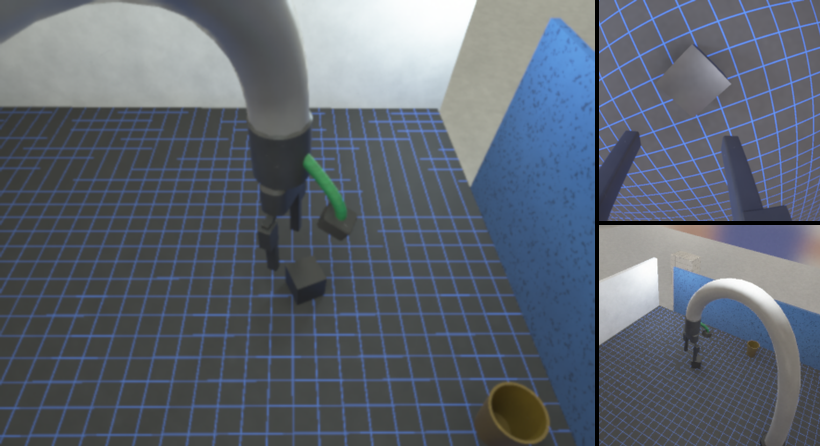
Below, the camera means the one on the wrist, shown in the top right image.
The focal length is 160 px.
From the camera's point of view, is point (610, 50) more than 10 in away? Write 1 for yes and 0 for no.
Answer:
0
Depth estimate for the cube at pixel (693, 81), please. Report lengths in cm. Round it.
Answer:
The depth is 13 cm.
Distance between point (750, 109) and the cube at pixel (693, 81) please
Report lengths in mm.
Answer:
Roughly 95 mm in a straight line.
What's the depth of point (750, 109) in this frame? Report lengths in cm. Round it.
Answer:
Looks like 20 cm.
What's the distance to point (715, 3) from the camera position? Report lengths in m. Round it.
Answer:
It's about 0.15 m away.
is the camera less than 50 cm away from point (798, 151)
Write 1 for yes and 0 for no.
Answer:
1
